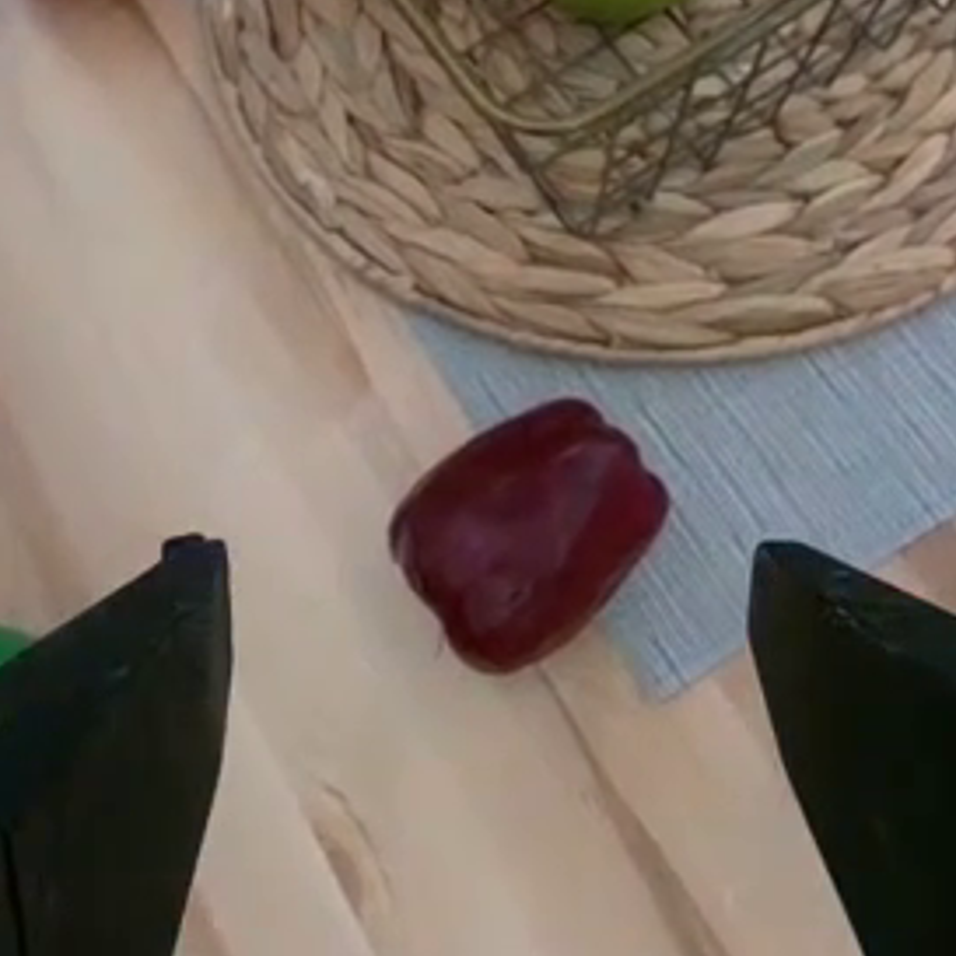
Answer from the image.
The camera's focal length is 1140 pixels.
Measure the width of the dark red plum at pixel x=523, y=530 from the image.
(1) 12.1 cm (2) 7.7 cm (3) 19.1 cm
2

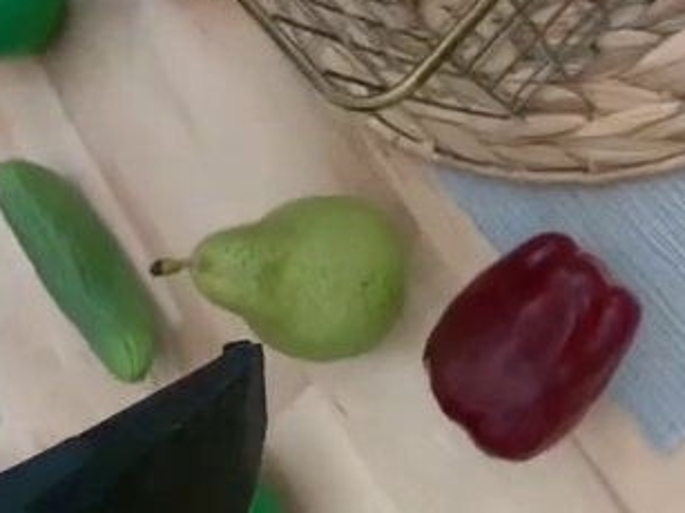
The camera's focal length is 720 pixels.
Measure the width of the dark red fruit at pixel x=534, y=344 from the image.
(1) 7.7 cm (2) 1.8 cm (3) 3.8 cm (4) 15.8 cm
1

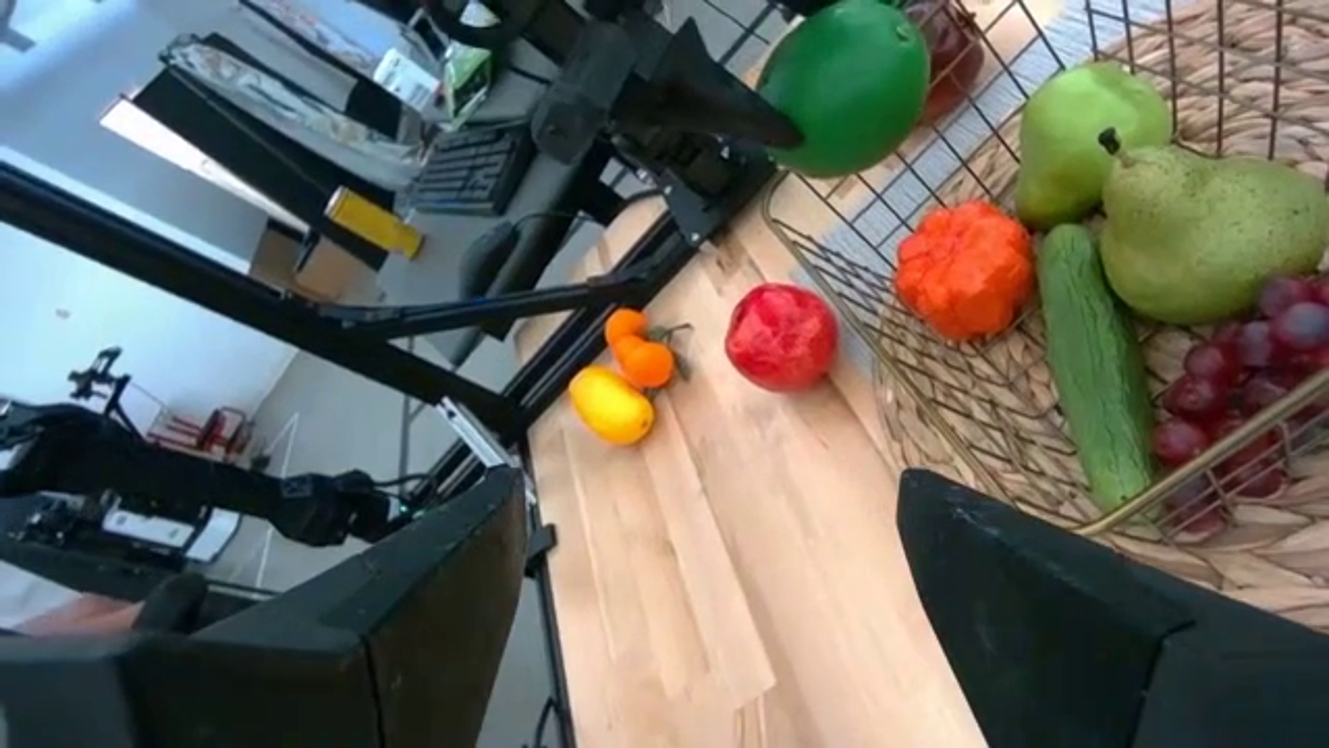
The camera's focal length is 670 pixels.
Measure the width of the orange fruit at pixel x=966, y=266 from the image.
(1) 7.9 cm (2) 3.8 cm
1

